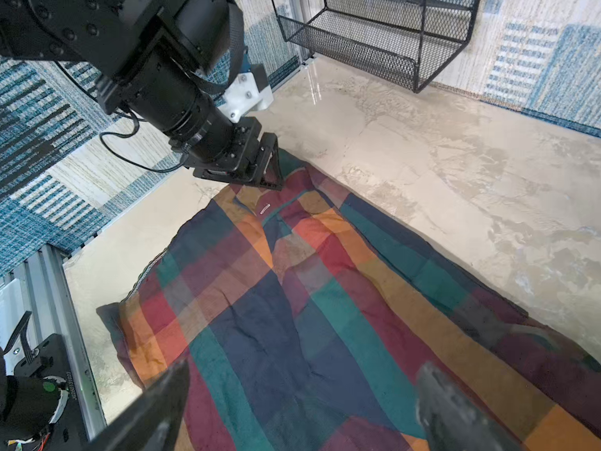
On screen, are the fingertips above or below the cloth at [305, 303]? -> below
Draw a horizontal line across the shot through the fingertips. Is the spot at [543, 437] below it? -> yes
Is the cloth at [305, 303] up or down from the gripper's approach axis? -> down
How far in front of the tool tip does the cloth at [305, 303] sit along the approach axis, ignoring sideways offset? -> 19.9 centimeters
